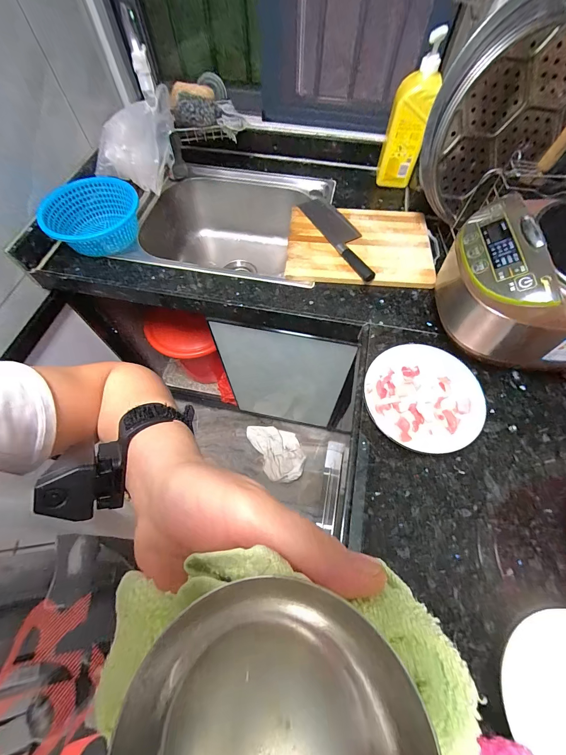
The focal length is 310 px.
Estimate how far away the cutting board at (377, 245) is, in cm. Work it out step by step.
Edge pixels: (288, 244), (432, 251)
Physical size ≈ 33.4 cm
Apparent size = sqrt((432 - 288)^2 + (251 - 244)^2) = 144 px
Depth = focal length * physical size / apparent size = 310 * 33.4 / 144 = 71.9 cm
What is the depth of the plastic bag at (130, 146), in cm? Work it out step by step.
Edge pixels: (159, 85), (158, 195)
Physical size ≈ 25.9 cm
Apparent size = sqrt((159 - 158)^2 + (195 - 85)^2) = 110 px
Depth = focal length * physical size / apparent size = 310 * 25.9 / 110 = 73.0 cm
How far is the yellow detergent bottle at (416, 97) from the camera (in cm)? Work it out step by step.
Edge pixels: (442, 24), (388, 187)
Physical size ≈ 39.7 cm
Apparent size = sqrt((442 - 388)^2 + (187 - 24)^2) = 172 px
Depth = focal length * physical size / apparent size = 310 * 39.7 / 172 = 71.6 cm
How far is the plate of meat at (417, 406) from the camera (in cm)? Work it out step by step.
Edge pixels: (364, 400), (486, 400)
Physical size ≈ 21.1 cm
Apparent size = 486 - 364 = 122 px
Depth = focal length * physical size / apparent size = 310 * 21.1 / 122 = 53.6 cm
